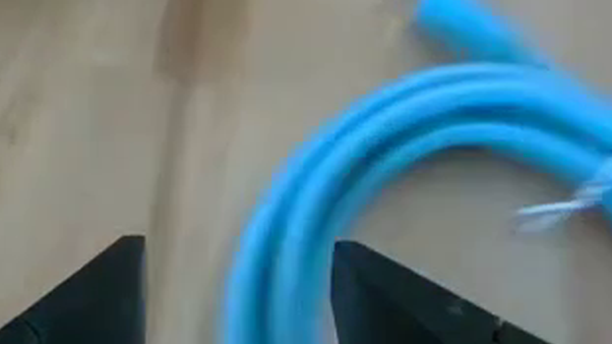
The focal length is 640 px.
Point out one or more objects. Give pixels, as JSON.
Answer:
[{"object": "light blue cable coil", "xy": [532, 248]}]

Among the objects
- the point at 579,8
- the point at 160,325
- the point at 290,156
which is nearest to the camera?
the point at 160,325

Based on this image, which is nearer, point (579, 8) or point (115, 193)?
point (115, 193)

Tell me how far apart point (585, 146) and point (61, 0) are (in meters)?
0.144

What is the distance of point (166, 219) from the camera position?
155 millimetres

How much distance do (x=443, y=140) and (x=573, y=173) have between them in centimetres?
3.5

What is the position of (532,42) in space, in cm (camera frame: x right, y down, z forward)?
(6.6, -3.9, 20.7)

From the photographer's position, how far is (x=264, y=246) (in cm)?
14.8

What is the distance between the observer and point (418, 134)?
16.8 cm

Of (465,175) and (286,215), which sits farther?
(465,175)

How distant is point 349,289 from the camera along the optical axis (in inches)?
3.97

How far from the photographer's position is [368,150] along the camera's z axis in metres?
0.163

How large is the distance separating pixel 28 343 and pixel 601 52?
0.196m

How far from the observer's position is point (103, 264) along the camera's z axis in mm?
91

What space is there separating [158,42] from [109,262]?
96 mm

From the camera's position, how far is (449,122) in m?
0.172

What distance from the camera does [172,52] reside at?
0.173 m

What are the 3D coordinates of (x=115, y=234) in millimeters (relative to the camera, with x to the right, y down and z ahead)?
(-47, 15, 150)
